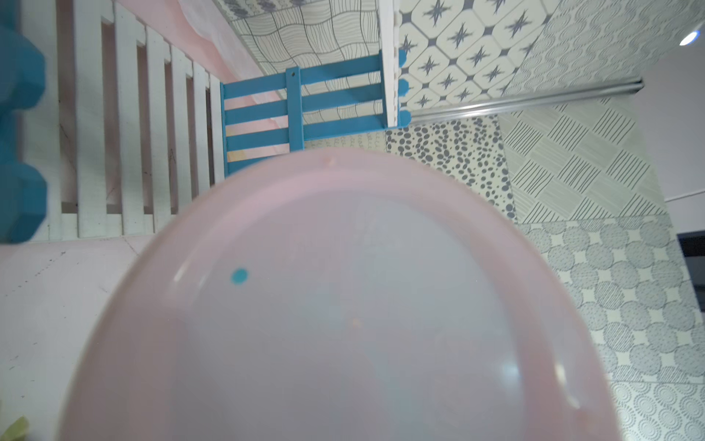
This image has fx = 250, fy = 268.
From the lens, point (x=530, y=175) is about 27.0 inches away.
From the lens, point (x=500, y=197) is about 27.4 inches away.
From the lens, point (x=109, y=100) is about 9.5 inches away.
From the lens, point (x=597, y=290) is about 23.7 inches away.
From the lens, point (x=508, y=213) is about 26.8 inches away.
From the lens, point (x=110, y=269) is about 9.2 inches away.
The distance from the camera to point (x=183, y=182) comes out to 11.8 inches.
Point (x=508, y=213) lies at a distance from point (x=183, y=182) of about 29.4 inches.
